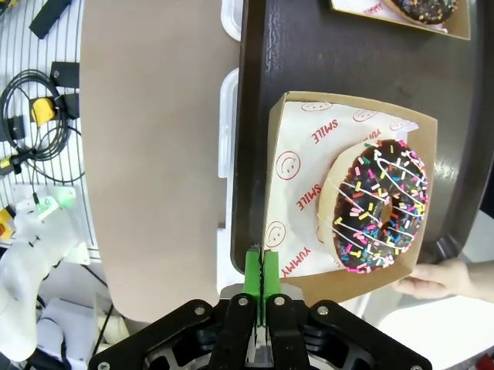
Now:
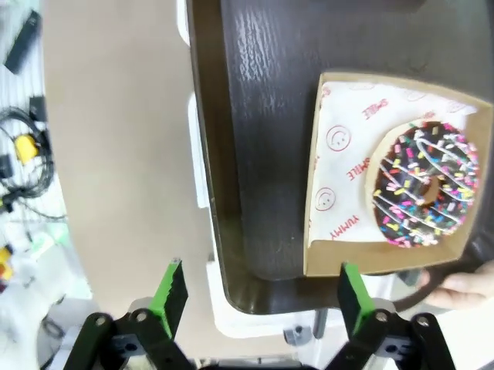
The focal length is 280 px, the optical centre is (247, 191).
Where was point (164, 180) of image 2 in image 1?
[187, 150]
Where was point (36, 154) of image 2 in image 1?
[52, 118]
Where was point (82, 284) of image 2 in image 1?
[82, 248]
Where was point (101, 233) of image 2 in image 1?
[118, 195]
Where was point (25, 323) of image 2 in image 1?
[28, 281]
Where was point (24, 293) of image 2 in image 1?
[29, 251]
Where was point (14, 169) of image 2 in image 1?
[26, 131]
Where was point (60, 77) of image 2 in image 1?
[98, 45]
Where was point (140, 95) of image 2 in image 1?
[175, 71]
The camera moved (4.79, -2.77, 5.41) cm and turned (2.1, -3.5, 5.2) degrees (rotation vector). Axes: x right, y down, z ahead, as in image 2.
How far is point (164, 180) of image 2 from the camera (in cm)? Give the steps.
Same point in image 1: (187, 150)
Lens distortion: small
Without the rotation = (187, 150) rotated by (-2.1, 3.5, -5.2) degrees = (202, 166)
Disparity in x = 202 - 164 = 38 px
Pixels from centre = 202 - 247 = -45 px
Depth = (focal length · move right - pixels from centre · move ahead) / disparity = (280 · 4.79 - (-45) · 5.41) / 38 = (1341.2 - (-243.45)) / 38 = 1584.65 / 38 = 41.7 cm
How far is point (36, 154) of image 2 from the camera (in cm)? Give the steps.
Same point in image 1: (52, 118)
Lens distortion: too large to triangulate
Depth ≈ 50.8 cm
